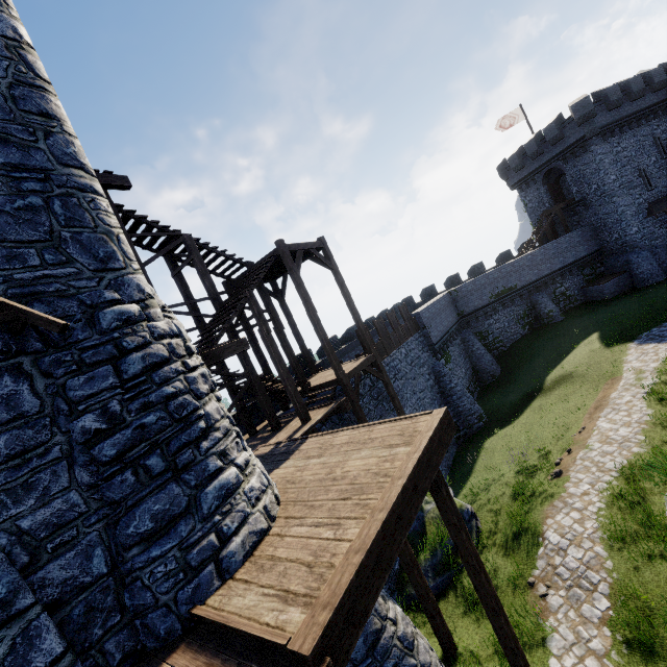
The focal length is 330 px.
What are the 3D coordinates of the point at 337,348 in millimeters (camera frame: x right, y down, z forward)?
(241, 998, 22031)

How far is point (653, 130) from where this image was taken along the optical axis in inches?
1186

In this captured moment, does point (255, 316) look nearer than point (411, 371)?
Yes

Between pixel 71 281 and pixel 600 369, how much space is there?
24182 mm

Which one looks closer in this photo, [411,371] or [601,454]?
[601,454]

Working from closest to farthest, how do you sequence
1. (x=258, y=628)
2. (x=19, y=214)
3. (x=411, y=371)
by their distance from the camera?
(x=258, y=628) → (x=19, y=214) → (x=411, y=371)

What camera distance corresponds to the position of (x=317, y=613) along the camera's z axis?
139 inches

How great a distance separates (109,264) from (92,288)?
569 mm

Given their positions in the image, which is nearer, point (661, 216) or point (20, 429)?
point (20, 429)

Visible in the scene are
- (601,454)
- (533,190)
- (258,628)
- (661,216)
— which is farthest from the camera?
(533,190)

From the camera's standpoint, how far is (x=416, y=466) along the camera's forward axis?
5574mm

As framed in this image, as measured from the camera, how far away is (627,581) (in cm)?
781

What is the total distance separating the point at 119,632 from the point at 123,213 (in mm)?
11181

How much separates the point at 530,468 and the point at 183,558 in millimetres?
14649

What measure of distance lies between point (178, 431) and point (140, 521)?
1310mm

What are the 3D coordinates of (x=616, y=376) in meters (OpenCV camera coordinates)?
(14.73, 2.25, 17.36)

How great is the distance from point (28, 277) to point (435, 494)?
742cm

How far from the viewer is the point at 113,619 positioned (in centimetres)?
432

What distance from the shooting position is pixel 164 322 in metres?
6.12

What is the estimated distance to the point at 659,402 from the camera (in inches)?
522

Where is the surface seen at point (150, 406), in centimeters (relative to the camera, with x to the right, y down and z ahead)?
(-290, 116, 528)

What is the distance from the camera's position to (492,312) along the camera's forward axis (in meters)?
31.0

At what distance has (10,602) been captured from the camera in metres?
3.61
